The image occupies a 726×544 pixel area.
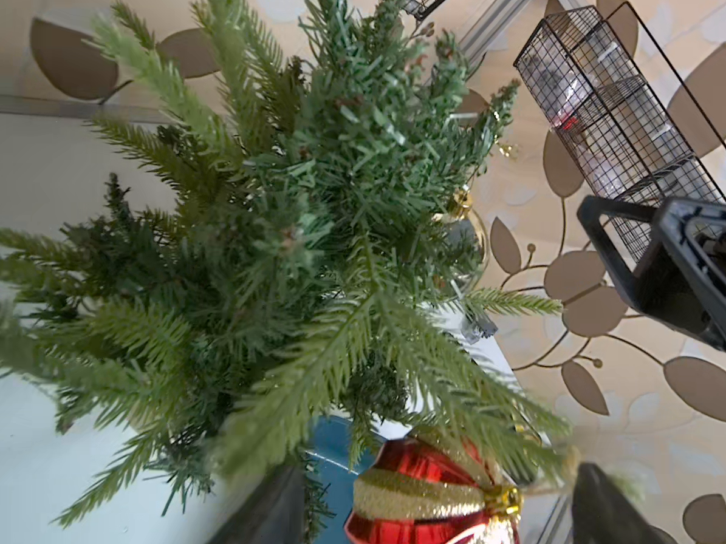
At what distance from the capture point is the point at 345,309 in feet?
0.47

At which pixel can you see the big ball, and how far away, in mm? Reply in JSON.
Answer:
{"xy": [431, 529], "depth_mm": 148}

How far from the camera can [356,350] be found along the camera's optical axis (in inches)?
5.32

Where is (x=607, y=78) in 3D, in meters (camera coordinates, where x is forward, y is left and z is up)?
(0.552, -0.373, 0.279)

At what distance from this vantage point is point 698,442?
58.9cm

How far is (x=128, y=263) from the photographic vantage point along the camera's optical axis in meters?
0.20

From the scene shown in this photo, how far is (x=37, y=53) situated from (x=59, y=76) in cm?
2.8

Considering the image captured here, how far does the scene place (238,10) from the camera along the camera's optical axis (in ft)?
0.56

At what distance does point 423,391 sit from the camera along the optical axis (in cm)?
13.4

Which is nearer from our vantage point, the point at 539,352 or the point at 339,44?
the point at 339,44

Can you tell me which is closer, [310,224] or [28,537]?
[310,224]

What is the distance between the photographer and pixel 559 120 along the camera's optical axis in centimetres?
51.0

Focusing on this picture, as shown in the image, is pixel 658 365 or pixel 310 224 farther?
pixel 658 365

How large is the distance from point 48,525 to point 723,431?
82.4cm

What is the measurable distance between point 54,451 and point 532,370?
0.71 meters

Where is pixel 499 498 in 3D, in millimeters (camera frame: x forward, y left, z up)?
(150, -52, -80)

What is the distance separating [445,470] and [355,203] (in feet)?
0.36

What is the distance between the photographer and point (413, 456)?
6.51 inches
